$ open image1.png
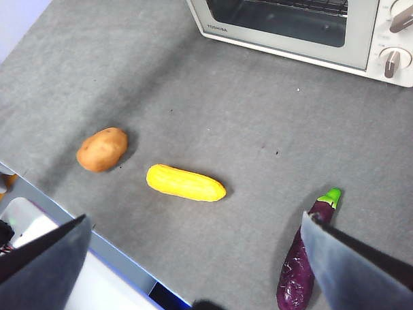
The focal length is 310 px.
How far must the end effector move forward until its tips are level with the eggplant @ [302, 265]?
~0.199 m

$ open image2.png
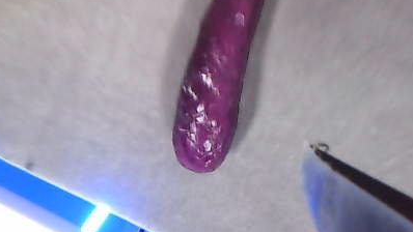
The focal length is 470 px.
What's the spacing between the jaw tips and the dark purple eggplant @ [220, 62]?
~0.174 m

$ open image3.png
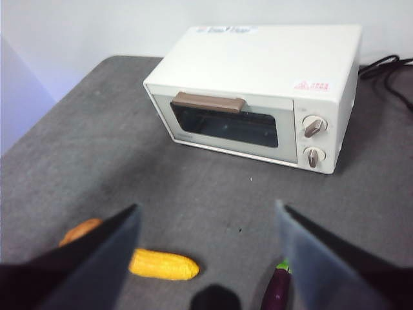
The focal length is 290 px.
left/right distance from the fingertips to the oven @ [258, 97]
right 0.074 m

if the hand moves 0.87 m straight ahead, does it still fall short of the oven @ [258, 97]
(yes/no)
no

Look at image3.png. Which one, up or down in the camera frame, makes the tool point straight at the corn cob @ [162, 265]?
down

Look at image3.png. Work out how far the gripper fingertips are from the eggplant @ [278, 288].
~0.368 m

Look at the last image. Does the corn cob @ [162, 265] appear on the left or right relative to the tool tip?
left

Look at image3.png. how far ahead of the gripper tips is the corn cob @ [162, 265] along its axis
~0.285 m

